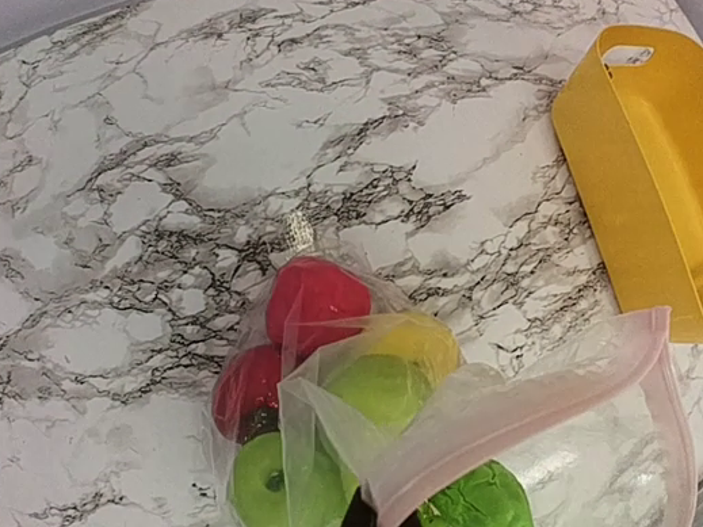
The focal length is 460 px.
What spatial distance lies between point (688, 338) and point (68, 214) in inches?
21.70

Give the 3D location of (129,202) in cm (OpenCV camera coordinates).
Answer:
(-19.1, -5.2, 36.1)

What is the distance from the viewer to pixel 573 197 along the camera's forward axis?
1.370ft

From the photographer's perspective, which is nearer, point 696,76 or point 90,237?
point 90,237

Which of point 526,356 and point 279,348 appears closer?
point 279,348

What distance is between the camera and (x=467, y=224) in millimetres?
395

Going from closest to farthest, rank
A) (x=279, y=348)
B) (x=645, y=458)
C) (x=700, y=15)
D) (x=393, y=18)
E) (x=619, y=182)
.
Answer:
(x=279, y=348)
(x=619, y=182)
(x=645, y=458)
(x=393, y=18)
(x=700, y=15)

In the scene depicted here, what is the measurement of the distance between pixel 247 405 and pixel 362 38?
0.362m

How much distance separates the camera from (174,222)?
36.2 centimetres

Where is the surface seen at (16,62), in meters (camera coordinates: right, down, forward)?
(-0.369, -0.217, 0.377)

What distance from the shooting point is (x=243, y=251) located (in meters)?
0.364

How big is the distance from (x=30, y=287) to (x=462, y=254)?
38.1cm

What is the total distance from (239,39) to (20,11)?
265 mm

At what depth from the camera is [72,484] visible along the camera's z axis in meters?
0.301

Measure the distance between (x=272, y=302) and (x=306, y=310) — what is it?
28 millimetres

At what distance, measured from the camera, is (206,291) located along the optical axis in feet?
1.157

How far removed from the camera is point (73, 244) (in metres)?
0.346

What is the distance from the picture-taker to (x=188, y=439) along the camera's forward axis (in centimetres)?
32.4

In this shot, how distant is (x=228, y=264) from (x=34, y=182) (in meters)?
0.211

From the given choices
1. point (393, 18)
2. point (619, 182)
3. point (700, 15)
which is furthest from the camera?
point (700, 15)

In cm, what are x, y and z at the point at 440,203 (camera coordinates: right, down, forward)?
(7.9, -5.3, 39.6)

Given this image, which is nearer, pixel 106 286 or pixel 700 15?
pixel 106 286

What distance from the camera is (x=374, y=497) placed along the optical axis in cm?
8.2
